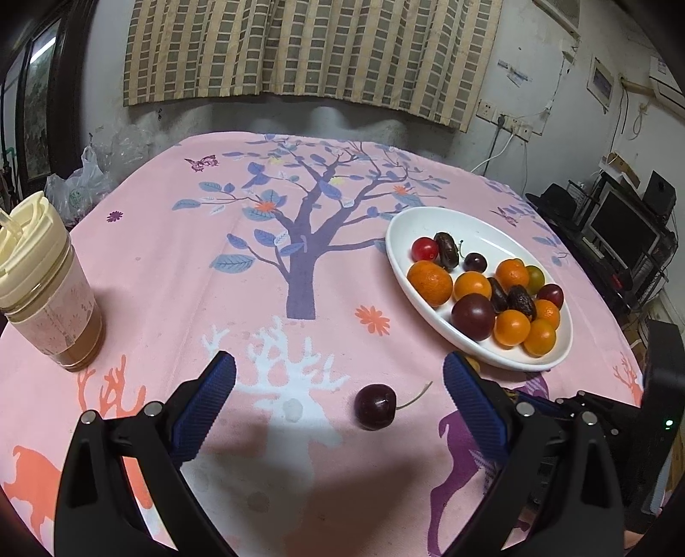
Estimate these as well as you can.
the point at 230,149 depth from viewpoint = 0.443 m
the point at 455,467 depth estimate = 0.137 m
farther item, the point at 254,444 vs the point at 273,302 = the point at 273,302
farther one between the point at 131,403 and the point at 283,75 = the point at 283,75
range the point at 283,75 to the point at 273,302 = 0.803 m
